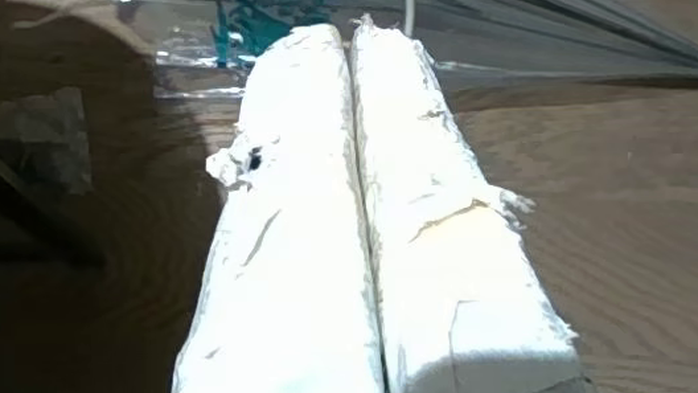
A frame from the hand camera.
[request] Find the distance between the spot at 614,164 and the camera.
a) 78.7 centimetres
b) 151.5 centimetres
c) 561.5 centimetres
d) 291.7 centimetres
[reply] a
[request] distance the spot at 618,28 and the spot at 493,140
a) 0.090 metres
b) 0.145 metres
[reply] b
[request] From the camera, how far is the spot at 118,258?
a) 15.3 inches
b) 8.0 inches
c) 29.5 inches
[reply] c
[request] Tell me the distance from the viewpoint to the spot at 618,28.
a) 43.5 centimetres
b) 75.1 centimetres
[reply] b
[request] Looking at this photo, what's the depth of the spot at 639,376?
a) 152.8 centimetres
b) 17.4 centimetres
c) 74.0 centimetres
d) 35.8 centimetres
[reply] c
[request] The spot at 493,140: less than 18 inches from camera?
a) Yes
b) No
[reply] b
